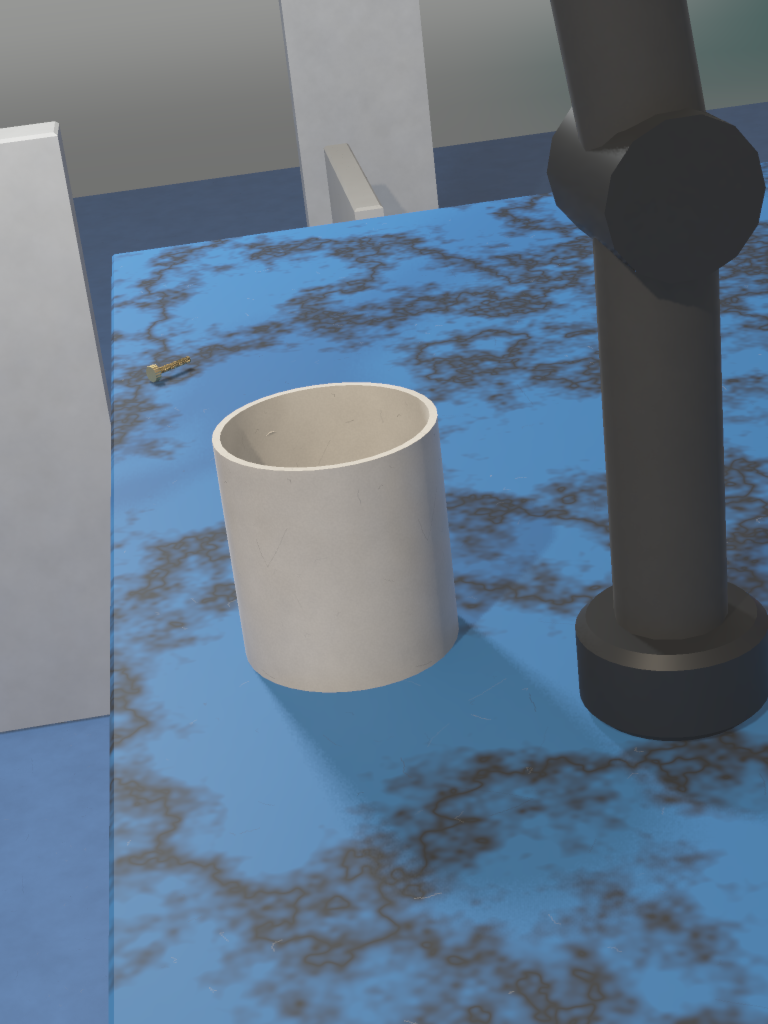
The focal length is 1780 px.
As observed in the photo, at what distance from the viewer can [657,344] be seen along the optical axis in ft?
1.89

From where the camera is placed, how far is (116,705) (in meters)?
0.69

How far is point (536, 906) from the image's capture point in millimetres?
551

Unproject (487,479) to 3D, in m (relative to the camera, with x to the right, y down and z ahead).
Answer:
(0.049, -0.015, 0.846)

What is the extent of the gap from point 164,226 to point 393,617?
4055mm

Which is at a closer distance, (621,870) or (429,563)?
(621,870)

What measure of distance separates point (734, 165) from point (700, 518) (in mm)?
123

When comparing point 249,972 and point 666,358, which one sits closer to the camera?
point 249,972

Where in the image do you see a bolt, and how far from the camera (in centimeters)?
[157, 371], 101.3 centimeters

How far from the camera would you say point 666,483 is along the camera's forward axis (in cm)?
59.6

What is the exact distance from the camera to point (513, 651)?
2.282 feet

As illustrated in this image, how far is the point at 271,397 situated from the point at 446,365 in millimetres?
292

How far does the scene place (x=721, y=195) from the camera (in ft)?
1.80

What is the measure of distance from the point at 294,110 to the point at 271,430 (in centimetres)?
251.0

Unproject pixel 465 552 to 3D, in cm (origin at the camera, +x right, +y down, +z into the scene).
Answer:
(3.6, 1.8, 77.8)

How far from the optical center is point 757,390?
0.91 meters

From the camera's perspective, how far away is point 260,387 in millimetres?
991
